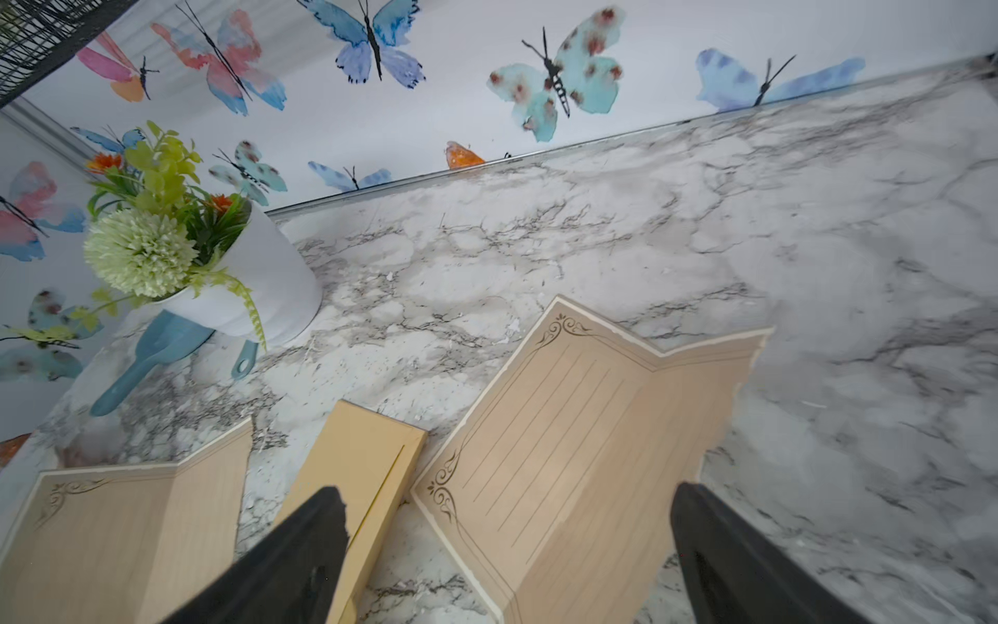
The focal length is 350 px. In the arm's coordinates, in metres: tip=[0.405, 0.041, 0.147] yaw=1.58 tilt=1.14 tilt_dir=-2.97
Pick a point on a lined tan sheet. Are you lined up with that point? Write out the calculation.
Lined tan sheet: at (546, 488)
Where the gripper would land if it went straight down: (585, 555)
Offset right in the image ≈ -0.021 m
Offset up in the image ≈ 0.034 m
Image right, in the arm's axes = (cos(yaw), sin(yaw)) = (cos(1.58), sin(1.58)) = (-0.009, 1.000)
Image up, in the arm's axes = (-sin(yaw), cos(yaw)) = (-1.000, -0.009)
Move = offset right × image right + offset up × image up = -0.021 × (-0.009, 1.000) + 0.034 × (-1.000, -0.009) = (-0.034, -0.021) m
Goal = tip + move = (0.405, 0.041) + (-0.034, -0.021) = (0.371, 0.020) m
Length of the move = √((-0.034)² + (-0.021)²) = 0.040 m
Lined up (within 0.02 m)? 0.040 ≥ 0.02, so no
